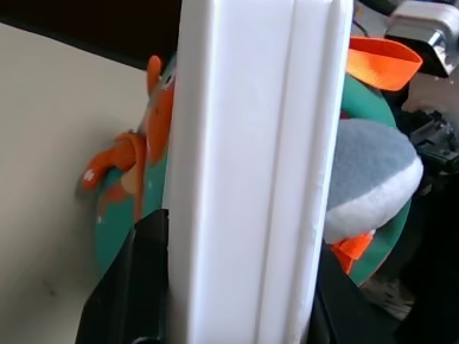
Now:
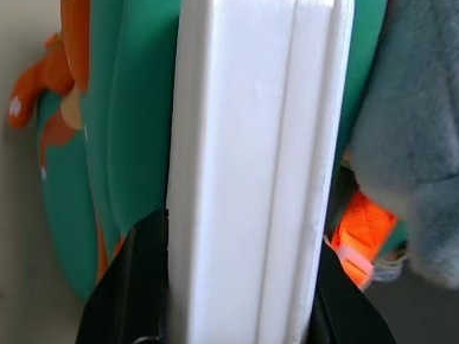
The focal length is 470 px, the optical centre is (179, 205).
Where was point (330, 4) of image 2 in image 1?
moved
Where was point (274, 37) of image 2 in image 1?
moved
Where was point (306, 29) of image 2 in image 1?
moved
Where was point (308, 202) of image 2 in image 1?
moved
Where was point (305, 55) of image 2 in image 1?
moved
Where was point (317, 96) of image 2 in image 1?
moved
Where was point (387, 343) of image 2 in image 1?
on the gripper
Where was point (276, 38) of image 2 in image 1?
moved
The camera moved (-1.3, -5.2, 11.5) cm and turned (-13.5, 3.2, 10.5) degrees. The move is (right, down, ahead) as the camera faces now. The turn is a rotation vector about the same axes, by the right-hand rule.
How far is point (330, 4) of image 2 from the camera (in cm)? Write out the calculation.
Match in image 1: it moved, so can't triangulate
Depth by eye ≈ 7.8 cm
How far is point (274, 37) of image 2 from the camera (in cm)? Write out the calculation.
Match in image 1: it moved, so can't triangulate
Depth by eye ≈ 7.9 cm
